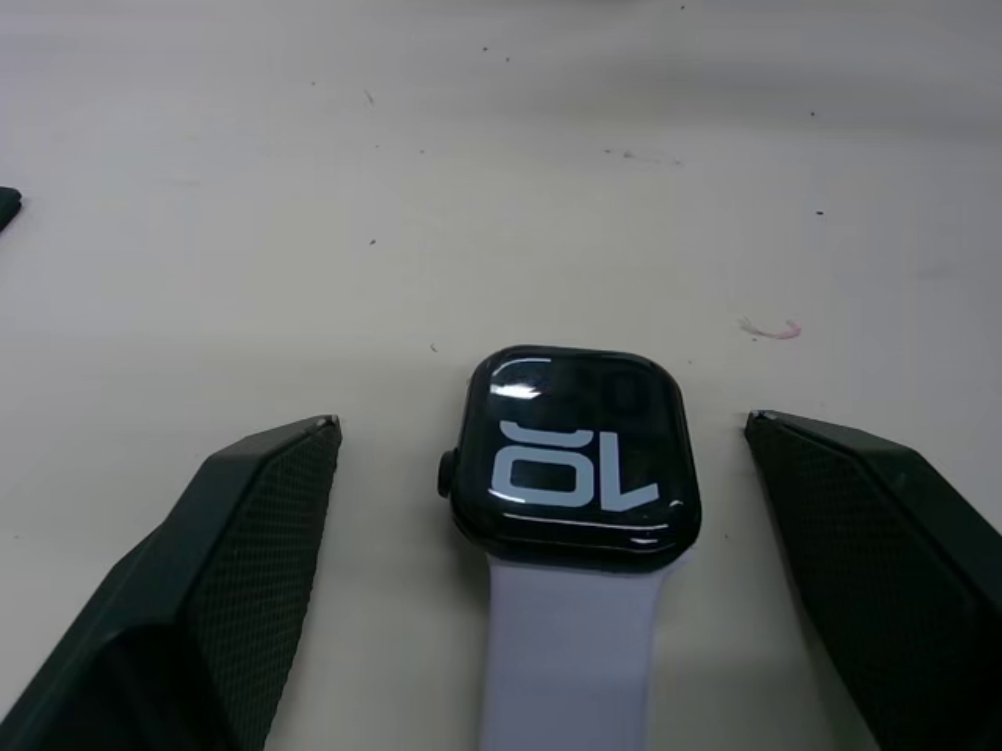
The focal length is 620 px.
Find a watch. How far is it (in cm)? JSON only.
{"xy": [569, 476], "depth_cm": 8.5}
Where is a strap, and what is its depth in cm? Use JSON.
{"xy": [572, 632], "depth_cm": 8.0}
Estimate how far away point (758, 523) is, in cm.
9.9
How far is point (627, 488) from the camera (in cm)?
8.3
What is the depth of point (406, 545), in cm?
9.9
